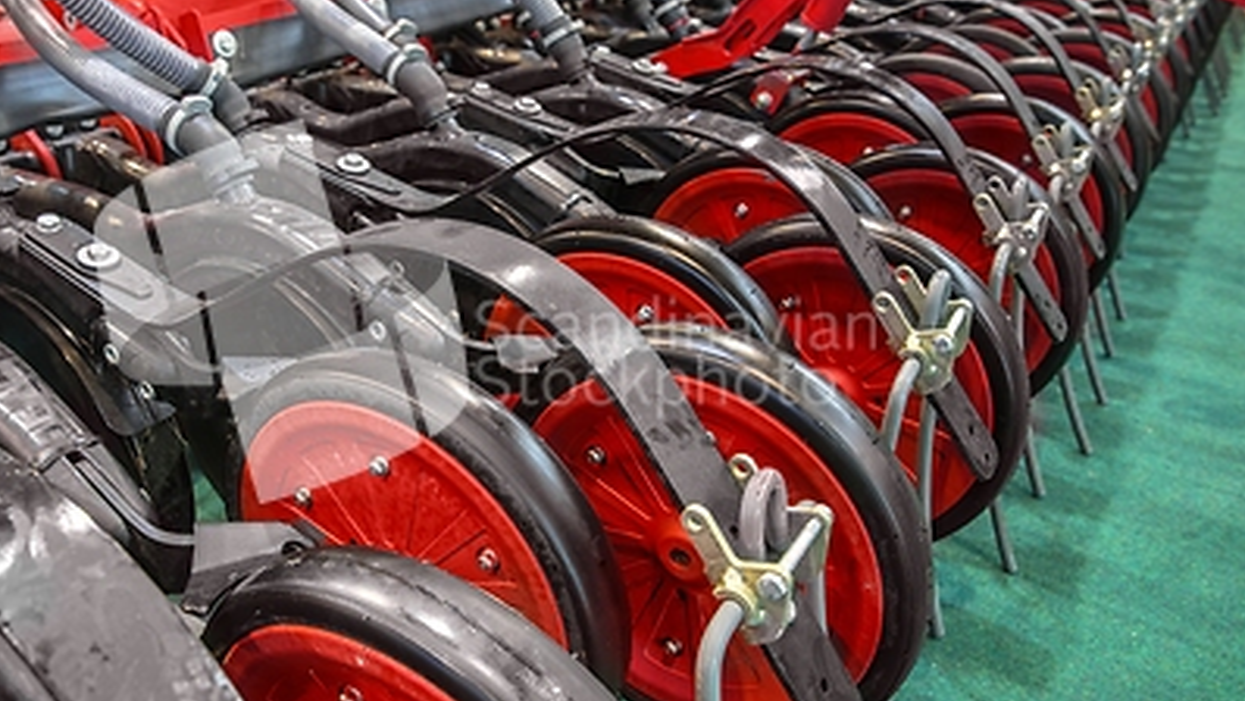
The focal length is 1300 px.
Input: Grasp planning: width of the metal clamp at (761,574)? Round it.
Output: roughly 8 centimeters
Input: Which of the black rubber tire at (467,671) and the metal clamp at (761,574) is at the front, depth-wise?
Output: the black rubber tire
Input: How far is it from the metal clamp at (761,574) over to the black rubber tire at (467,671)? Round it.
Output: roughly 24 centimeters
